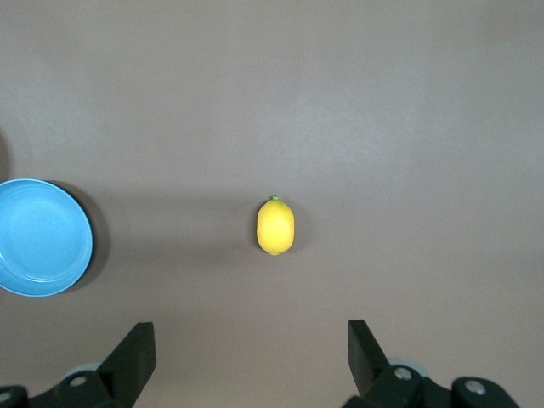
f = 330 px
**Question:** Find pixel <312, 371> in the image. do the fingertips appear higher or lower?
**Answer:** higher

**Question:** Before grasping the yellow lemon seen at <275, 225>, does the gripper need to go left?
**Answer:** no

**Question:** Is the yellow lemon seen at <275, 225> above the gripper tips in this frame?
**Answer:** yes

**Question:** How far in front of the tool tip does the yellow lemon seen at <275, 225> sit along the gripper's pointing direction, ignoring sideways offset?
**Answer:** 33.7 centimeters

